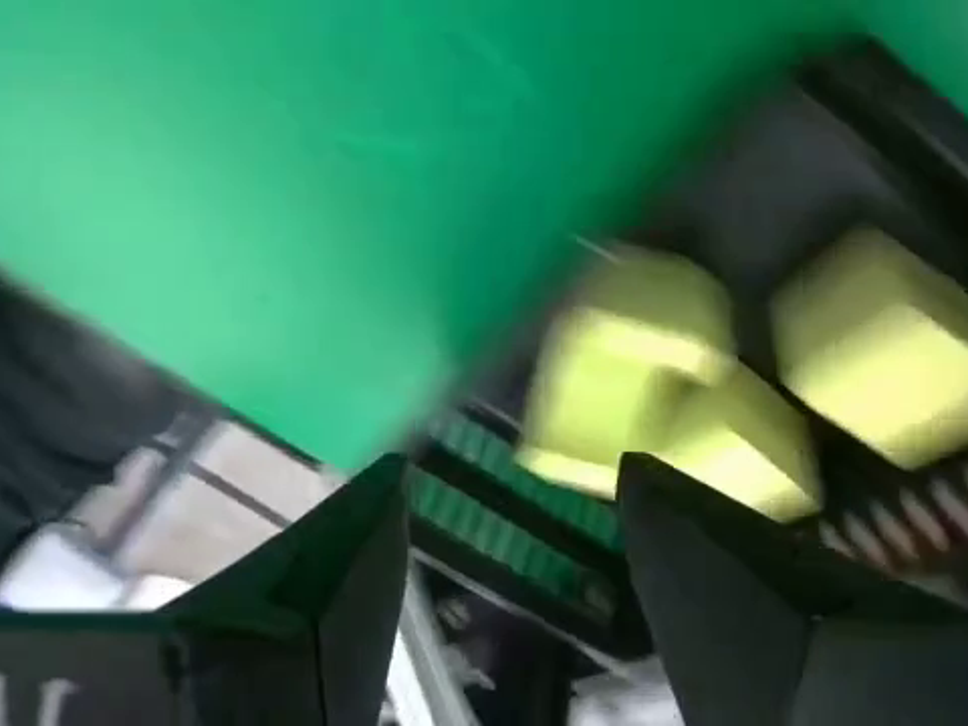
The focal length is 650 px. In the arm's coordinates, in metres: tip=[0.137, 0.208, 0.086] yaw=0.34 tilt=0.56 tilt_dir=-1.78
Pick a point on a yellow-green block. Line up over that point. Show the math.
Yellow-green block: pixel (894, 359)
Spot straight below the gripper: (605, 190)
Offset right in the image ≈ 0.068 m
Offset up in the image ≈ -0.008 m
Image right, in the arm's axes = (cos(yaw), sin(yaw)) = (cos(0.34), sin(0.34)) = (0.943, 0.333)
Image up, in the arm's axes = (-sin(yaw), cos(yaw)) = (-0.333, 0.943)
Move = offset right × image right + offset up × image up = 0.068 × (0.943, 0.333) + (-0.008) × (-0.333, 0.943) = (0.067, 0.015) m
Goal = tip + move = (0.137, 0.208) + (0.067, 0.015) = (0.204, 0.223) m
Length of the move = √(0.067² + 0.015²) = 0.069 m
Already lined up (within 0.02 m)? 0.069 ≥ 0.02, so no
